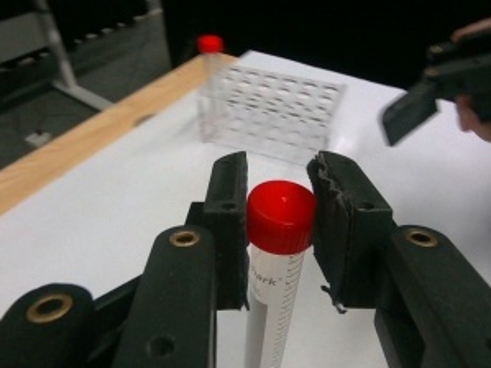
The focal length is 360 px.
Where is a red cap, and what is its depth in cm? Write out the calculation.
Position in the image: (279, 199)
Opposite edges: (280, 181), (280, 253)
Size in pixels = 253 - 181 = 72 px
Real size ~ 2.0 cm
Distance = focal length * real size / size in pixels = 360 * 2.0 / 72 = 10.0 cm
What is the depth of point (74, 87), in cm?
173.8
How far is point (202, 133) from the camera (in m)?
0.44
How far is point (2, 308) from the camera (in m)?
0.29
